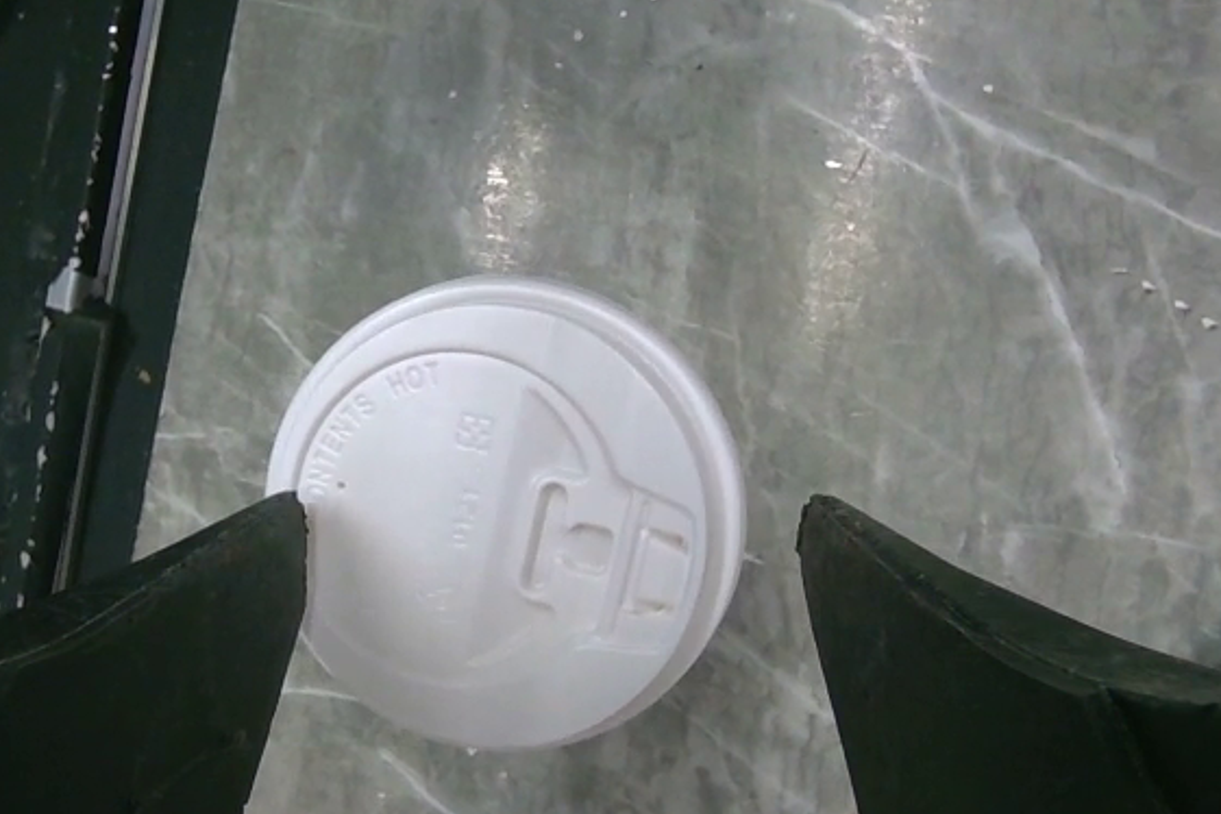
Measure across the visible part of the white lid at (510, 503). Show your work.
Physical size ≈ 8.3 cm
Edge pixels: (451, 284), (575, 738)
Size in pixels = √((575 − 451)² + (738 − 284)²) = 471 px
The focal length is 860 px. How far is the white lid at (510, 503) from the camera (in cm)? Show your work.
Distance from the camera = focal length × physical size ÷ size in pixels = 860 × 8.3 ÷ 471 = 15.2 cm
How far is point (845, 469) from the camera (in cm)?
26.6
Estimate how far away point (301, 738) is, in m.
0.297
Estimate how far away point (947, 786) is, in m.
0.090
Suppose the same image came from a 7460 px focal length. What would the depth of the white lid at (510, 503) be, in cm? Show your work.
Distance from the camera = focal length × physical size ÷ size in pixels = 7460 × 8.3 ÷ 471 = 131.5 cm
